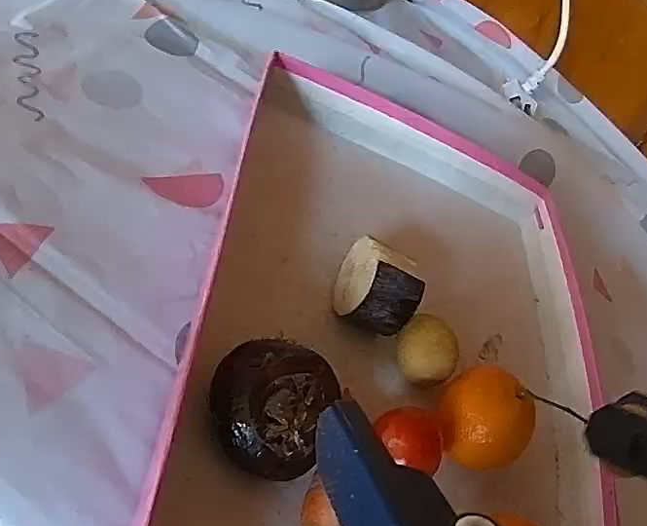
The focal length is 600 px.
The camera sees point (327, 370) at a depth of 8 in.
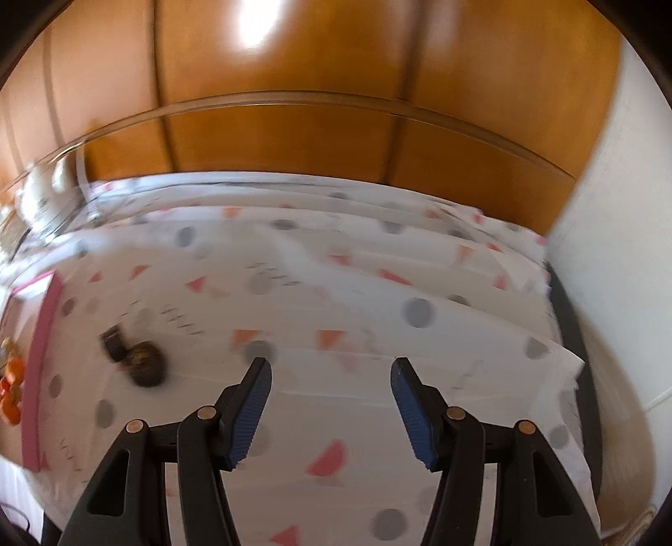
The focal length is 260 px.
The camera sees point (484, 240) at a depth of 13 in.
